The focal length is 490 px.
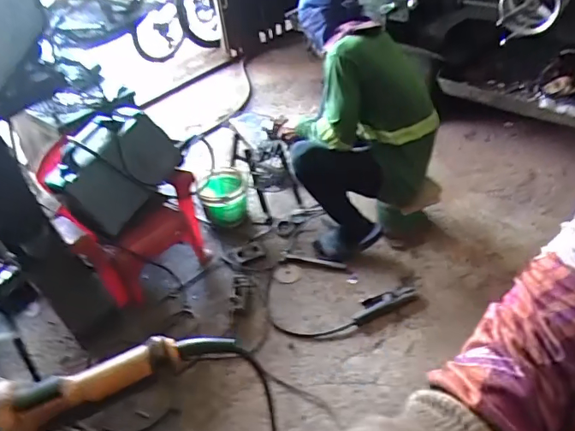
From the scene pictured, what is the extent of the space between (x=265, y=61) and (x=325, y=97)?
147.6 cm

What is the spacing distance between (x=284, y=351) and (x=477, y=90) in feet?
4.42

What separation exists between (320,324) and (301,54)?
1710 mm

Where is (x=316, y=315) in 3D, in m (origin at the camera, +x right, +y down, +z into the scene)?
(0.092, 0.321, 1.557)

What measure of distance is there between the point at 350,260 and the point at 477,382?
1394mm

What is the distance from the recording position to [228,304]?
1613 mm

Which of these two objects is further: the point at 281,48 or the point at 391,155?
the point at 281,48

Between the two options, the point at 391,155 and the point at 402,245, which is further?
the point at 402,245

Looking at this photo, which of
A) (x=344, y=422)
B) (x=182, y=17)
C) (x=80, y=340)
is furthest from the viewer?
(x=182, y=17)

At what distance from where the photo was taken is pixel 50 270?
1.49 m

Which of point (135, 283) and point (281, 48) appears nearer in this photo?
point (135, 283)

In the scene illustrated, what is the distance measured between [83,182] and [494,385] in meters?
1.36

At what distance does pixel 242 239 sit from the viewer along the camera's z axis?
5.962ft

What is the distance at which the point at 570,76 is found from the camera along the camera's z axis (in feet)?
6.35

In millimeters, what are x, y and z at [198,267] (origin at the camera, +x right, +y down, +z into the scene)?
(-325, 188, 1772)

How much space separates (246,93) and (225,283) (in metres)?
1.11

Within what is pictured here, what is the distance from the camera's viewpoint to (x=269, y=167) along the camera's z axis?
6.022ft

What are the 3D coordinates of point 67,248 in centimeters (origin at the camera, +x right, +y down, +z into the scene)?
(-68.2, 10.2, 150.8)

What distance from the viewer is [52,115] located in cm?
157.0

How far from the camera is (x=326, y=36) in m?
1.50

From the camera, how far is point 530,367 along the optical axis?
308 millimetres

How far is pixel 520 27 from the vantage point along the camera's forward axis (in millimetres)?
1582

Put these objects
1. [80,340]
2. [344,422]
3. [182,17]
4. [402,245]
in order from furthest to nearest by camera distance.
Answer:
[182,17], [402,245], [80,340], [344,422]
